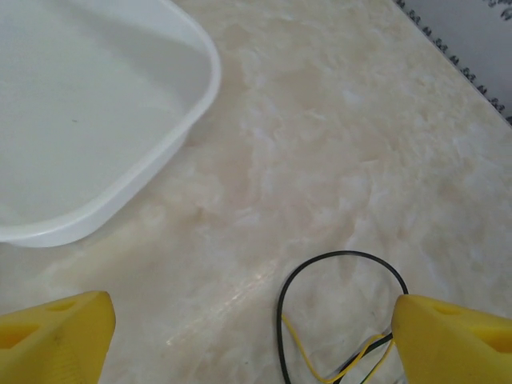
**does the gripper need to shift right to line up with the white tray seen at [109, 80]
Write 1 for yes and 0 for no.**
0

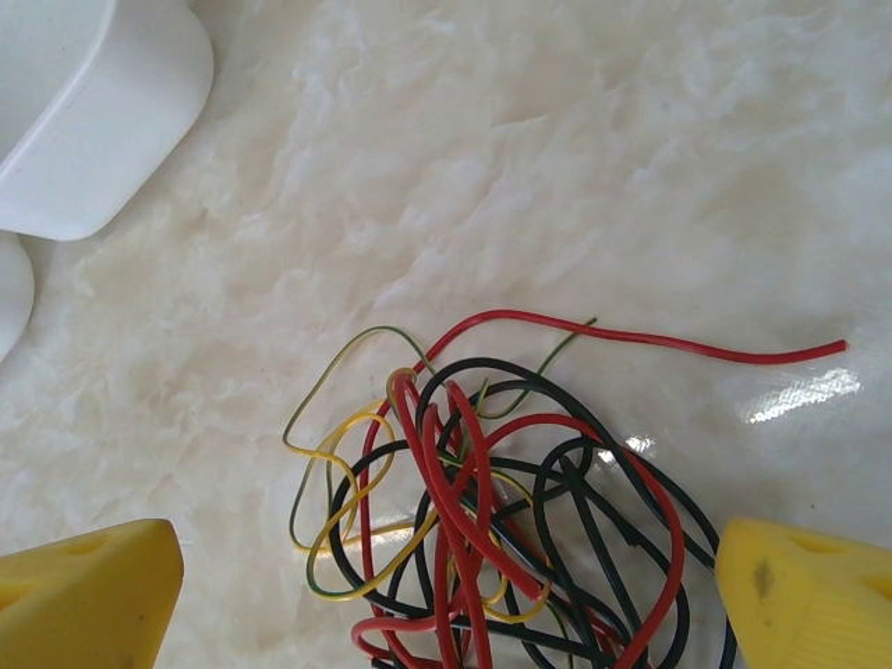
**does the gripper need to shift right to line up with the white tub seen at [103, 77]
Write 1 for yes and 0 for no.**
0

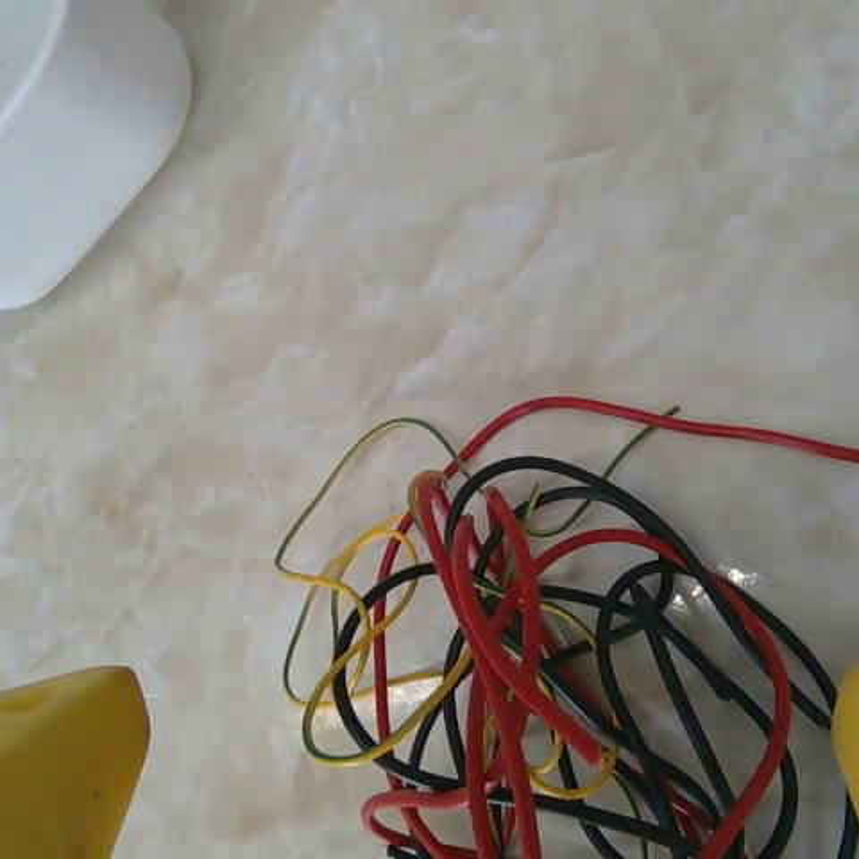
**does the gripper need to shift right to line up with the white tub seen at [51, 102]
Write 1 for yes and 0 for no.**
0

